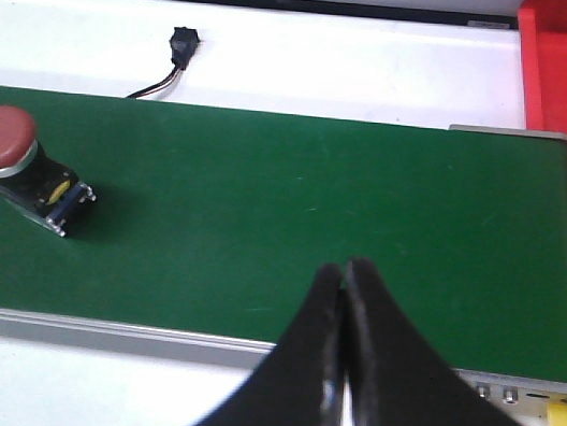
distance the small black connector at (185, 41) to the red tray at (566, 26) (cm) ... 34
the red-capped button at (17, 125) z-depth (cm) ... 27
longest side of the small black connector at (185, 41) (cm) ... 4
